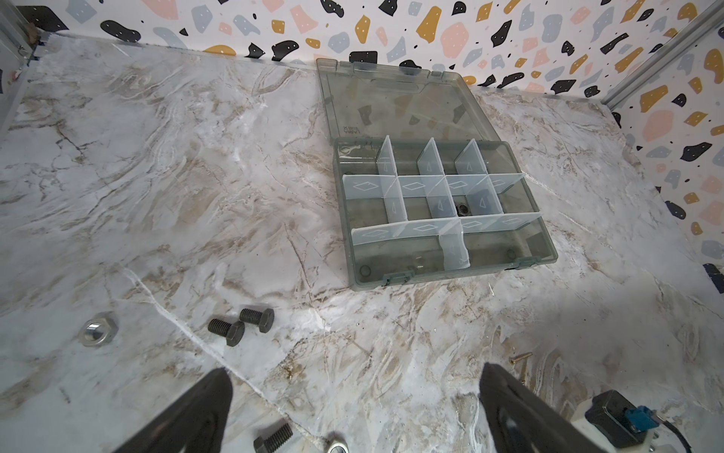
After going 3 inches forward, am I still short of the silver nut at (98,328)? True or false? True.
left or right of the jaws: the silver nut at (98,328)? Left.
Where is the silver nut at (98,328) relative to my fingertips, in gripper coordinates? Left 10.2 inches, down 4.0 inches, forward 5.2 inches.
